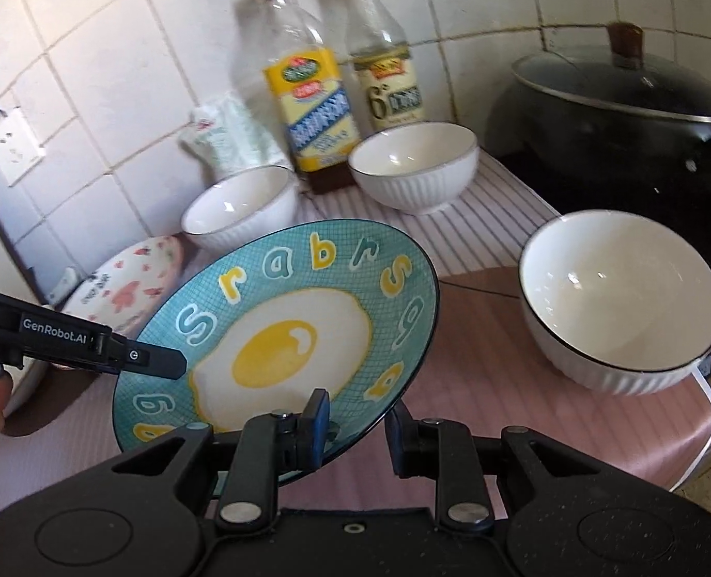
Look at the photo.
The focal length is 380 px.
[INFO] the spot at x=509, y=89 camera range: 44.2cm
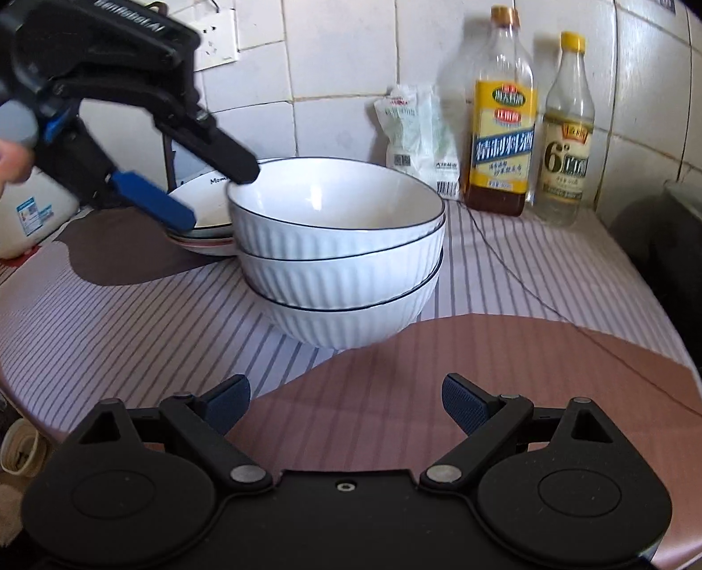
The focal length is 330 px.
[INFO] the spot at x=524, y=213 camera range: 36.6cm
